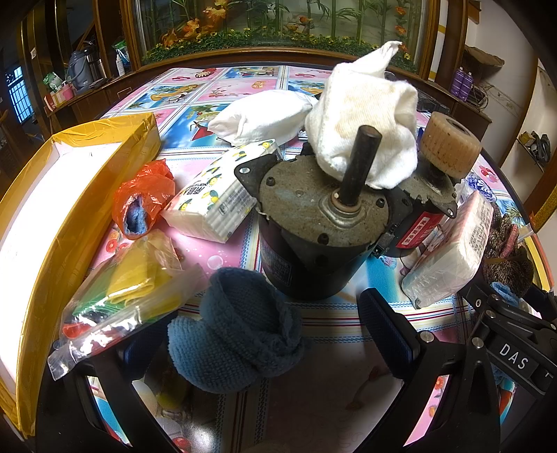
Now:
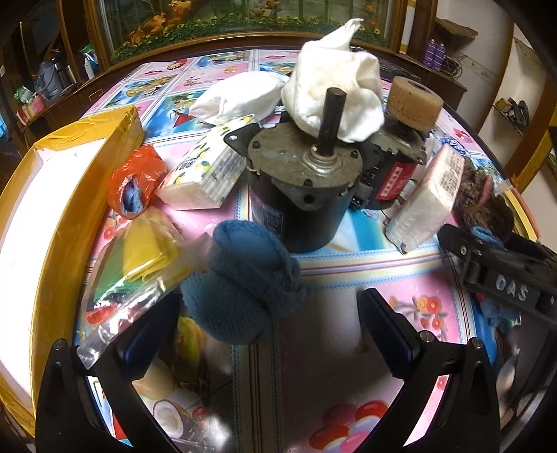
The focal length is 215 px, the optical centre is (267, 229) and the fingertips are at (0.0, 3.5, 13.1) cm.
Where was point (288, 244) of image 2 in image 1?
[294, 293]
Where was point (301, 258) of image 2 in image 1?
[307, 305]
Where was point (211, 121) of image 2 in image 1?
[230, 139]
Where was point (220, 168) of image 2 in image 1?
[229, 200]
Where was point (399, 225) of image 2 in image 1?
[418, 280]
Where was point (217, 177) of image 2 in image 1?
[224, 210]
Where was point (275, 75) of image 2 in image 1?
[302, 96]
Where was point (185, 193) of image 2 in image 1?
[190, 222]
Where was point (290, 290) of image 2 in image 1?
[284, 355]
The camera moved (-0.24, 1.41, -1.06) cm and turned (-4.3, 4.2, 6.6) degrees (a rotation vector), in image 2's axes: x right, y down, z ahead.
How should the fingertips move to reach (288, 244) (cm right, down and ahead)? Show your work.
Match in image 1: (294, 293)
Lens distortion: small
Corrected for the turn = (294, 293) rotated by (4.3, -4.2, -6.6) degrees = (284, 273)
Shift in y = 273 - 244 = 29 px
Pixels from centre = 273 - 229 = 44 px
Depth = (focal length * move down - pixels from centre * move ahead) / shift = (215 * 1.41 - 44 * (-1.06)) / 29 = (303.15 - (-46.64)) / 29 = 349.79 / 29 = 12.1 cm
Right of the camera = (x - centre x) * depth / focal length = (288 - 267) * 12.1 / 215 = 1.2 cm
Down from the camera = (y - centre y) * depth / focal length = (244 - 229) * 12.1 / 215 = 0.8 cm
From the fingertips = (right, down, depth) - fingertips = (1.2, 0.8, 12.1) - (0.0, 3.5, 13.1) = (1.2, -2.7, -1.0) cm
Between the fingers? no
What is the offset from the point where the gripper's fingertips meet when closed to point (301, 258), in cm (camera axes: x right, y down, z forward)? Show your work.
Match in image 1: (307, 305)
Lens distortion: too large to triangulate
Depth ~ 12.5 cm
Right of the camera = (x - centre x) * depth / focal length = (301 - 267) * 12.5 / 215 = 2.0 cm
Down from the camera = (y - centre y) * depth / focal length = (258 - 229) * 12.5 / 215 = 1.7 cm
From the fingertips = (right, down, depth) - fingertips = (2.0, 1.7, 12.5) - (0.0, 3.5, 13.1) = (2.0, -1.8, -0.6) cm
Between the fingers? no
